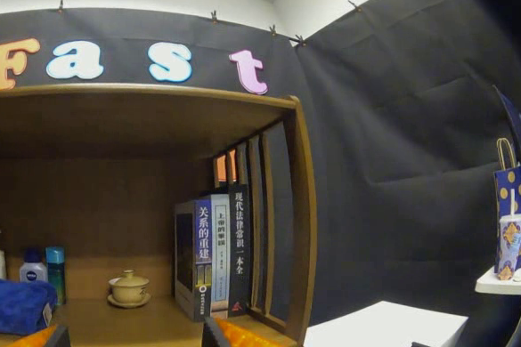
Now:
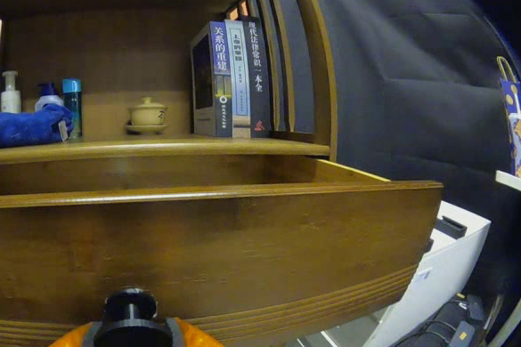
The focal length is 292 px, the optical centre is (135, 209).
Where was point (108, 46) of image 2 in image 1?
[91, 204]
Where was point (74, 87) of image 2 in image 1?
[57, 258]
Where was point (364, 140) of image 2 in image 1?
[347, 251]
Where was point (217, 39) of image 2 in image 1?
[201, 223]
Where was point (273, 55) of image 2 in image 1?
[258, 234]
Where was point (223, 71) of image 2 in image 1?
[205, 260]
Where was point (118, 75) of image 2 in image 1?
[100, 236]
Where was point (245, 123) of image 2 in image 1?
[223, 306]
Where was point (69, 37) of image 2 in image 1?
[53, 191]
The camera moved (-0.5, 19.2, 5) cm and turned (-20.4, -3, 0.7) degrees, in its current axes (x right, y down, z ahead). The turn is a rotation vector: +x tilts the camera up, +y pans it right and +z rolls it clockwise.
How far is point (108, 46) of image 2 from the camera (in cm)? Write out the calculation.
In image 1: (91, 204)
Lens distortion: too large to triangulate
Depth ≈ 58.7 cm
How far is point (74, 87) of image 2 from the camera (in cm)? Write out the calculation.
In image 1: (57, 258)
Lens distortion: too large to triangulate
Depth ≈ 56.0 cm
